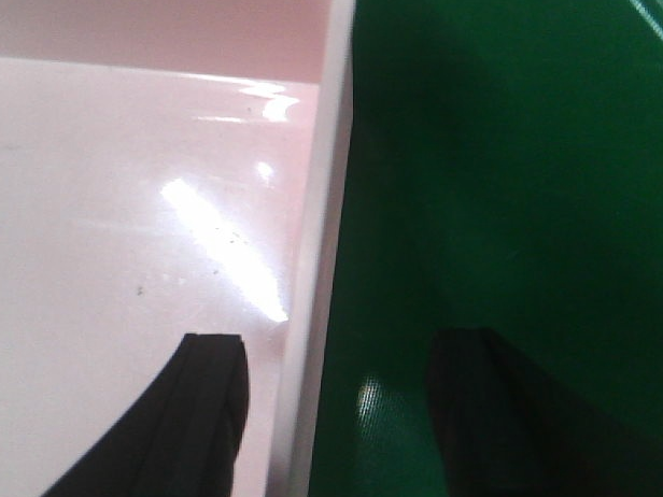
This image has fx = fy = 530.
pixel (554, 152)/pixel (446, 381) farther from lens ... pixel (554, 152)
pixel (445, 125) camera range ... 0.201 m
estimated depth of pixel (366, 253) ... 0.201 m
